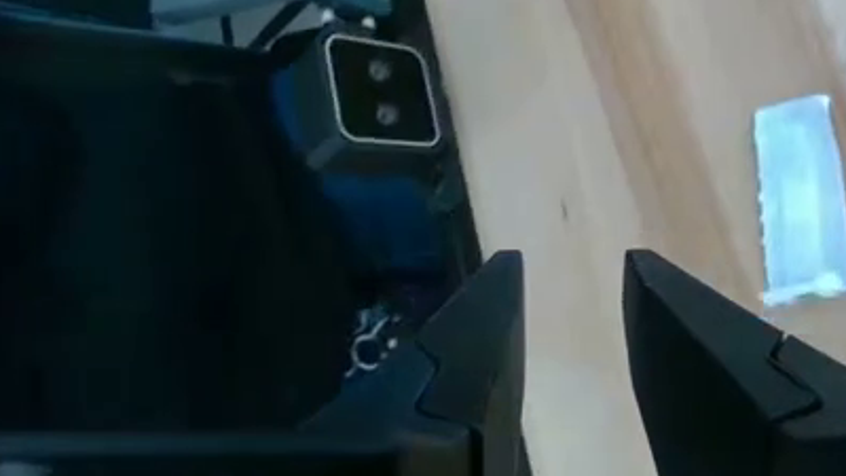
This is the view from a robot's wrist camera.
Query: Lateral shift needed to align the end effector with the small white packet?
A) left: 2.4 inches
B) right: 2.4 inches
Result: B)
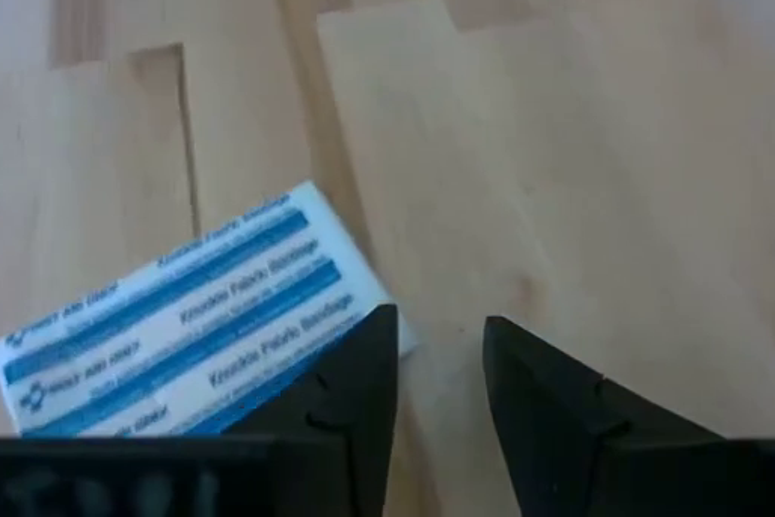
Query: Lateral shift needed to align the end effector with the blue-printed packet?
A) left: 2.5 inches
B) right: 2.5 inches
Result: A)
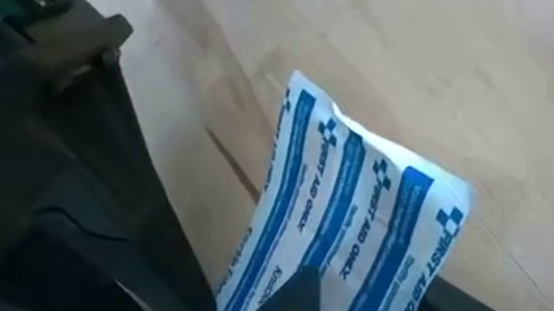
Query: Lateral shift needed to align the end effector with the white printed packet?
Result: left: 0.1 inches
